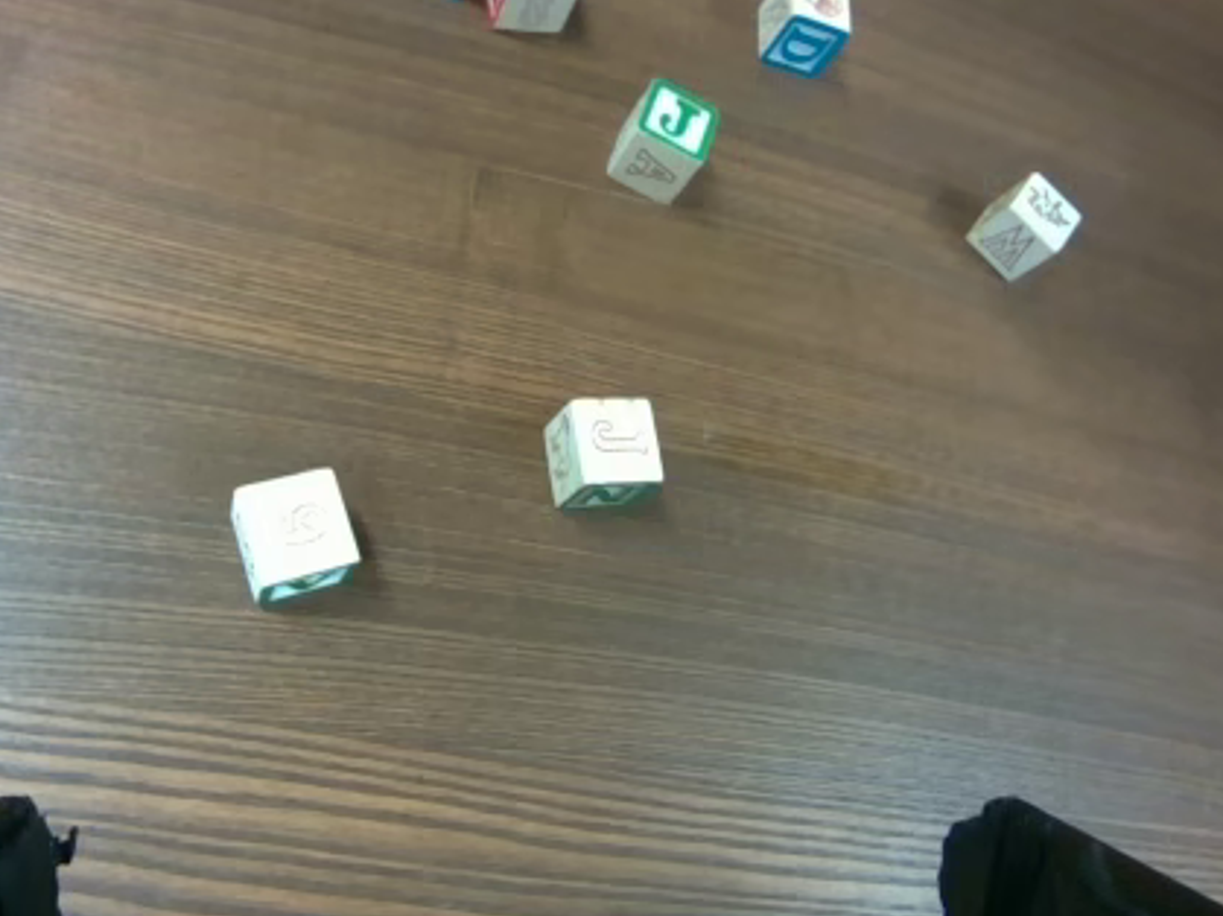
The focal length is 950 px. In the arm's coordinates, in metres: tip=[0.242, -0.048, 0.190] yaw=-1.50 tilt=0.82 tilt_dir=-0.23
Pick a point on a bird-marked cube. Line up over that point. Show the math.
Bird-marked cube: at (664, 147)
Spot straight below the gripper: (309, 826)
Gap right in the image ≈ 0.112 m
Gap up in the image ≈ 0.250 m
Image right, in the arm's axes = (cos(yaw), sin(yaw)) = (cos(-1.50), sin(-1.50)) = (0.071, -0.997)
Image up, in the arm's axes = (-sin(yaw), cos(yaw)) = (0.997, 0.071)
Move = gap right × image right + gap up × image up = 0.112 × (0.071, -0.997) + 0.250 × (0.997, 0.071) = (0.257, -0.094) m
New position = tip + move = (0.242, -0.048) + (0.257, -0.094) = (0.499, -0.142) m
Distance to move = √(0.257² + (-0.094)²) = 0.274 m
Lined up before moving (within 0.02 m)? 0.274 ≥ 0.02, so no
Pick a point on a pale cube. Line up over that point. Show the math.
Pale cube: at (792, 30)
Spot straight below the gripper: (309, 826)
Gap right in the image ≈ 0.180 m
Gap up in the image ≈ 0.335 m
Image right, in the arm's axes = (cos(yaw), sin(yaw)) = (cos(-1.50), sin(-1.50)) = (0.071, -0.997)
Image up, in the arm's axes = (-sin(yaw), cos(yaw)) = (0.997, 0.071)
Move = gap right × image right + gap up × image up = 0.180 × (0.071, -0.997) + 0.335 × (0.997, 0.071) = (0.347, -0.156) m
New position = tip + move = (0.242, -0.048) + (0.347, -0.156) = (0.589, -0.204) m
Distance to move = √(0.347² + (-0.156)²) = 0.380 m
Lined up before moving (within 0.02 m)? 0.380 ≥ 0.02, so no
